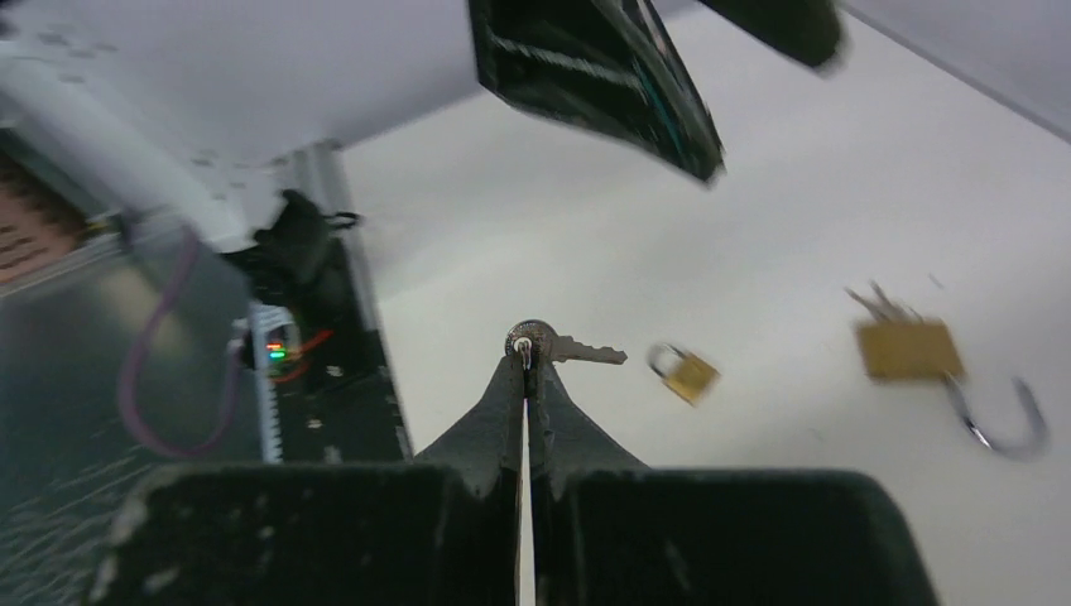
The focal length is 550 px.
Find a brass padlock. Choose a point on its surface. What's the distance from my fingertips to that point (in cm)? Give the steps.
Where the fingertips would meet: pixel (526, 366), depth ≈ 15.0 cm
Brass padlock: pixel (694, 375), depth ≈ 46.6 cm
Ahead = object depth - fingertip depth = 46.6 - 15.0 = 31.6 cm
Right of the fingertips ≈ 13.9 cm
Down from the fingertips ≈ 4.4 cm
Distance = √(ahead² + right² + down²) = √(31.6² + 13.9² + 4.4²) = 34.8 cm
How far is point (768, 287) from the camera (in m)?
0.506
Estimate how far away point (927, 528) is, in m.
0.375
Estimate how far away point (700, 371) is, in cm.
46.7
